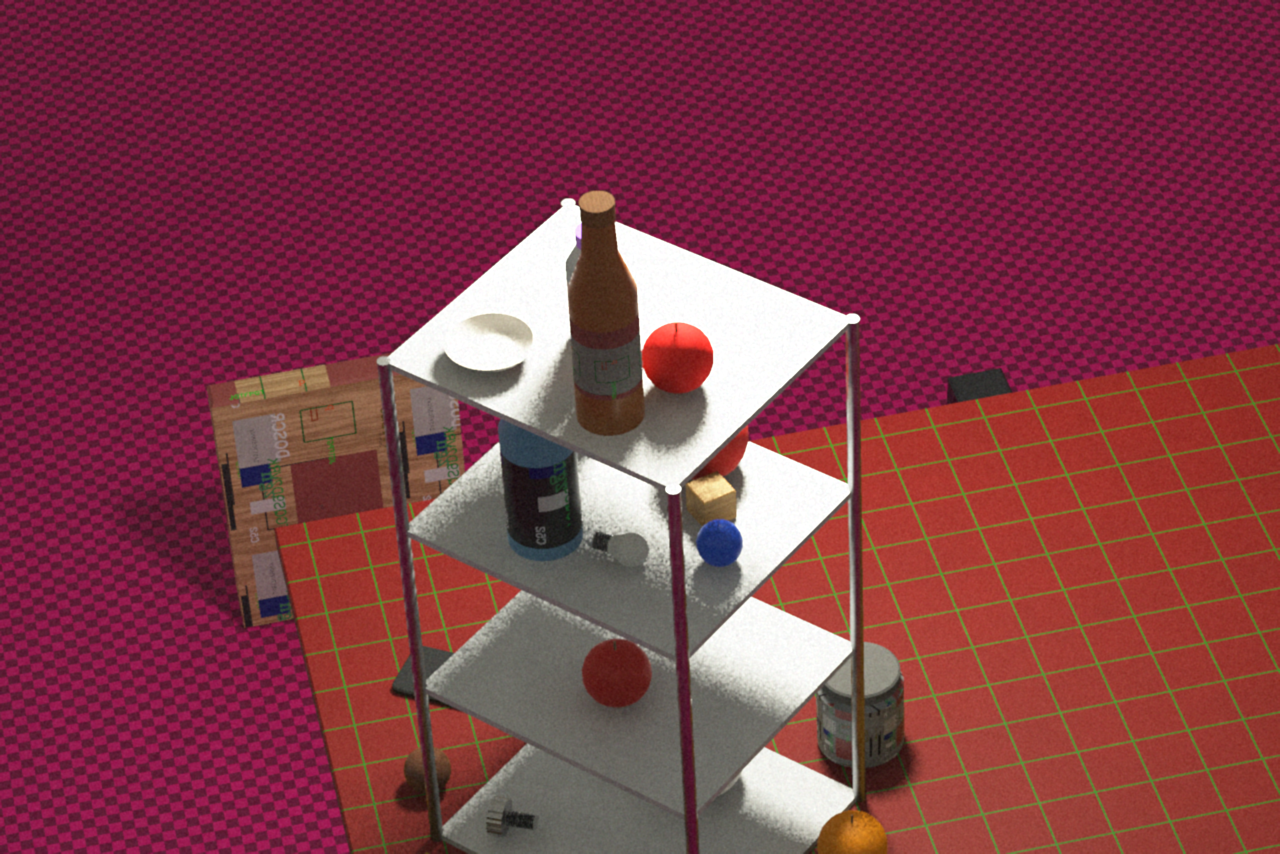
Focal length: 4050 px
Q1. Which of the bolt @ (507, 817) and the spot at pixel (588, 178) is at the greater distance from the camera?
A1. spot at pixel (588, 178)

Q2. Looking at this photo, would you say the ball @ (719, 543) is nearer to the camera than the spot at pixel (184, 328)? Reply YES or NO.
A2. YES

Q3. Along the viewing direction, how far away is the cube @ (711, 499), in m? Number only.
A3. 3.68

